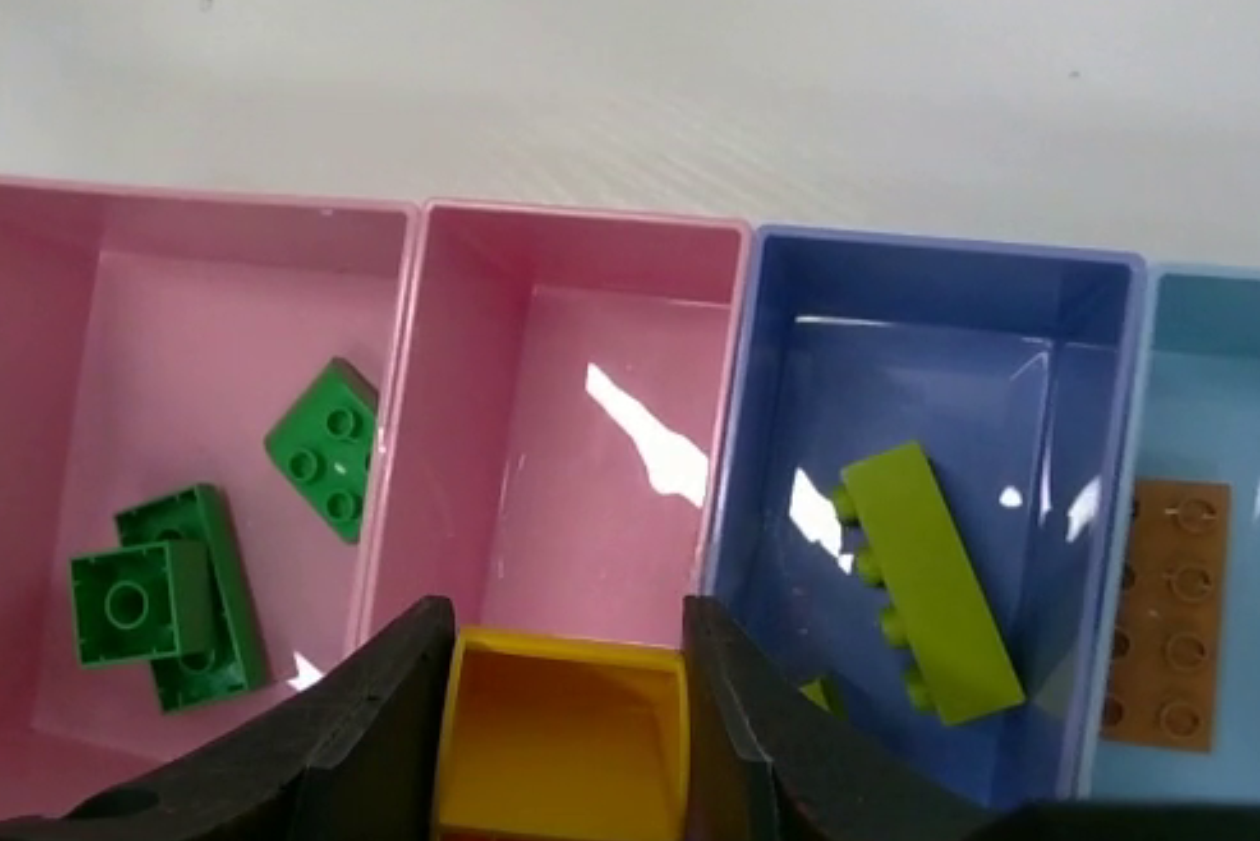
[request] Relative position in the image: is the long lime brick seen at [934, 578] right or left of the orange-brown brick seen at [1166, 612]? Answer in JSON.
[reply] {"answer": "left"}
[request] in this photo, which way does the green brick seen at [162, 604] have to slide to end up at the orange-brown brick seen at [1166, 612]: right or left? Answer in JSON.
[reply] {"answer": "right"}
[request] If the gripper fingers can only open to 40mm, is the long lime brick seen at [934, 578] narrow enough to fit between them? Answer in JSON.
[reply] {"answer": true}
